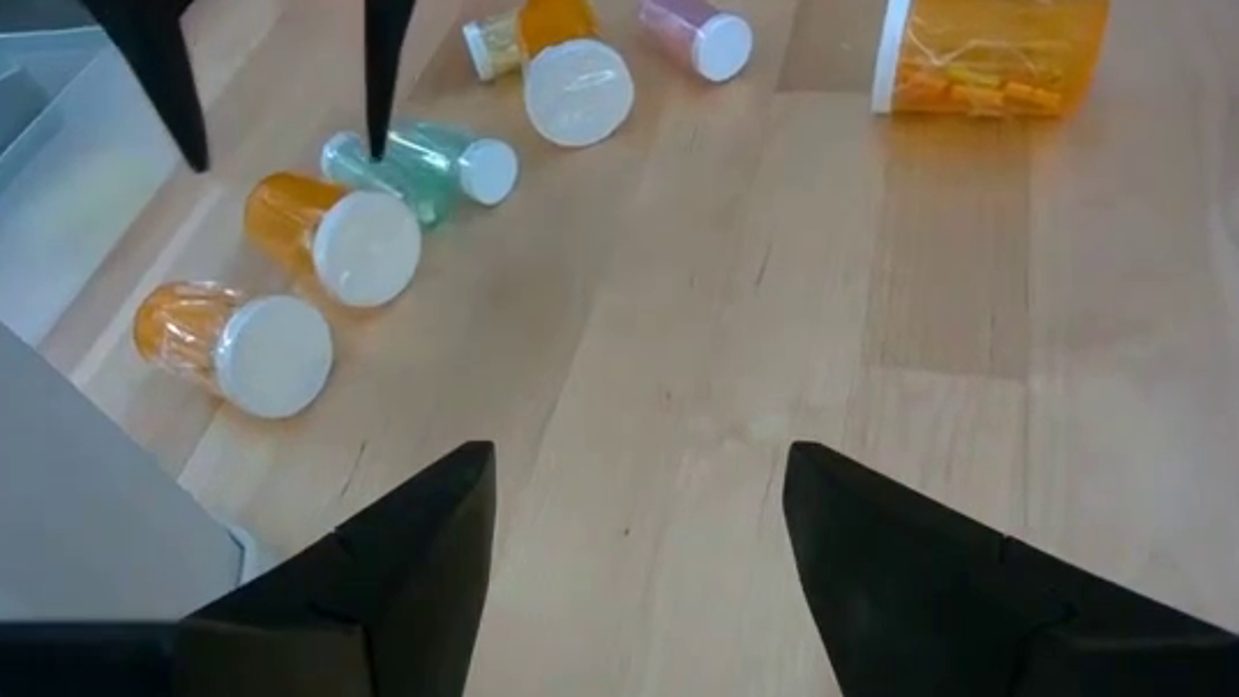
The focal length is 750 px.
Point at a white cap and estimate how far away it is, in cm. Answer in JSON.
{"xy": [273, 349], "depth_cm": 27.3}
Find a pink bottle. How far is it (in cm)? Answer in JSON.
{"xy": [704, 35], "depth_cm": 32.0}
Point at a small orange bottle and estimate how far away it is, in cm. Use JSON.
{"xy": [990, 51], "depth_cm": 26.0}
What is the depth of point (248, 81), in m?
0.45
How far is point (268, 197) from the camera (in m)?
0.31
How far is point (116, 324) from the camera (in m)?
0.35
